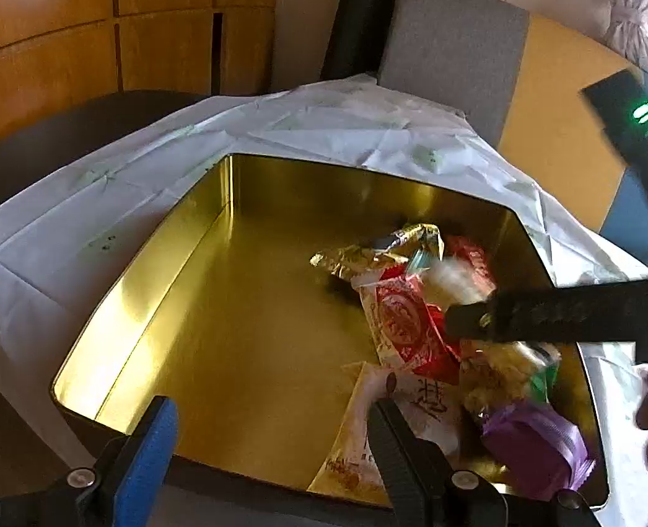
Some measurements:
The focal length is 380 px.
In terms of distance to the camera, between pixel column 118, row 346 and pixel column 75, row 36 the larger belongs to pixel column 75, row 36.
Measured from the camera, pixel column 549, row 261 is 14.3 inches away.
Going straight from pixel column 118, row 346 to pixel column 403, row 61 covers 41.0 inches.
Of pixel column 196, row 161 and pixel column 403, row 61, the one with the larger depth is pixel column 403, row 61.
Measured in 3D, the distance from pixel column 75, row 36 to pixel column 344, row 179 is 27.9 inches.
